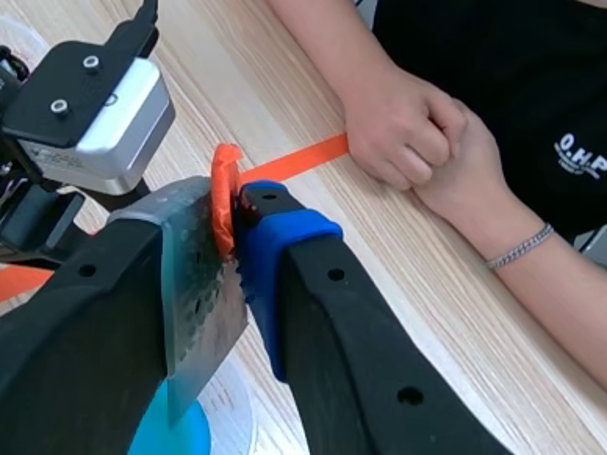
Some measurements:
**What's the distance from my viewpoint to the surface at (343,127)? (Unit: centimetres) Answer in JSON.**
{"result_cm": 57.4}

**What's the distance from my viewpoint to the surface at (571,158)? (Unit: centimetres) Answer in JSON.**
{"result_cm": 56.1}

**What's the distance from my viewpoint to the surface at (160,179)? (Unit: centimetres) Answer in JSON.**
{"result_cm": 46.1}

**What's the distance from my viewpoint to the surface at (404,93)? (Unit: centimetres) Answer in JSON.**
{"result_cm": 52.1}

**What's the distance from my viewpoint to the surface at (172,30)? (Unit: centimetres) Answer in JSON.**
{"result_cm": 53.9}

**What's the distance from my viewpoint to the surface at (130,49)? (Unit: centimetres) Answer in JSON.**
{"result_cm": 20.9}

